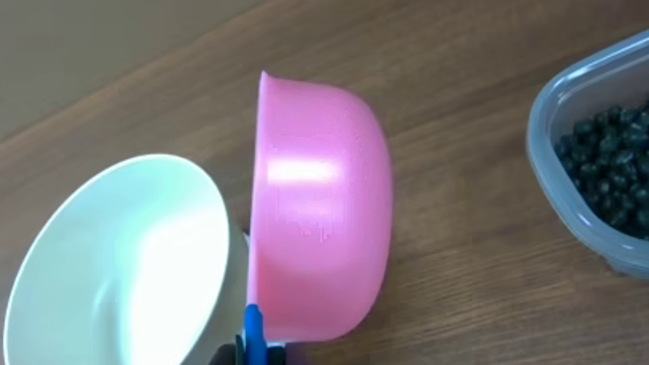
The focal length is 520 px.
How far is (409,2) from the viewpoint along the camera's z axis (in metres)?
0.460

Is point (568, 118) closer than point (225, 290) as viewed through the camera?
No

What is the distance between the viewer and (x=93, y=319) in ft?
1.140

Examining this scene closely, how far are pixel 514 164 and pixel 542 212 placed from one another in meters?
0.038

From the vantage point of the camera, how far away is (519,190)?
0.338 metres

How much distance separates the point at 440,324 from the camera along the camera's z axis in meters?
0.314

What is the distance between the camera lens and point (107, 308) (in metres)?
0.354

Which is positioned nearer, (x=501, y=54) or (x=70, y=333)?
(x=70, y=333)

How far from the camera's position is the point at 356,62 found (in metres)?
0.448

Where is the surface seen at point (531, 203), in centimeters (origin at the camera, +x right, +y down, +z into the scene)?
(12.4, 1.3, 33.1)

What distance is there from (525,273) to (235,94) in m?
0.300

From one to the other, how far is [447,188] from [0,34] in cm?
47.6

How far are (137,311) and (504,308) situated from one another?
0.238m

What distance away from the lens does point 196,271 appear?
0.347 meters

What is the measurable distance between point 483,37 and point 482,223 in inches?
6.17

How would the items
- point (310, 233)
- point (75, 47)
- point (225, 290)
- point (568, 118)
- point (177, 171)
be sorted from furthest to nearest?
point (75, 47)
point (177, 171)
point (568, 118)
point (225, 290)
point (310, 233)

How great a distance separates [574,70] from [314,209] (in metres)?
0.228

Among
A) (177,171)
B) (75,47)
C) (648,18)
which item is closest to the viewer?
(177,171)

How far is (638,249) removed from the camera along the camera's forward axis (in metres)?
0.227

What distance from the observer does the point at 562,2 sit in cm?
39.9

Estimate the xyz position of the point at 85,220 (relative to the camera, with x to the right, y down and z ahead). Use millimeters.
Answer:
(-169, 27, 347)

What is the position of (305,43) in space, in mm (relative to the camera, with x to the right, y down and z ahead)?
(-19, -130, 486)
